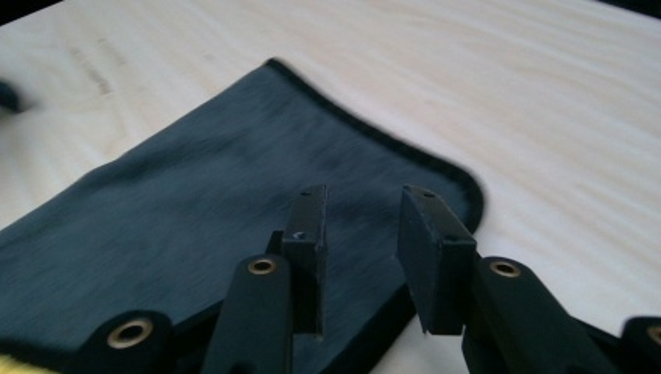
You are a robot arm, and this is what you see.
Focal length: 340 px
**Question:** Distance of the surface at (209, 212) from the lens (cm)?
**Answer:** Estimated at 18.5 cm.

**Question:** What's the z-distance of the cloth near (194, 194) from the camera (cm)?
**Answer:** 19.2 cm from the camera.

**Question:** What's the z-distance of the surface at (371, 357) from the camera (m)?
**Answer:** The camera is 0.143 m from the surface at (371, 357).

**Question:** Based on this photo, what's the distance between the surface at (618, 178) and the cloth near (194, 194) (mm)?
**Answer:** 233 mm

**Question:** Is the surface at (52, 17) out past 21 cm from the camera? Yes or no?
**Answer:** yes

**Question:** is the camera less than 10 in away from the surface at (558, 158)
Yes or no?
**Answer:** yes

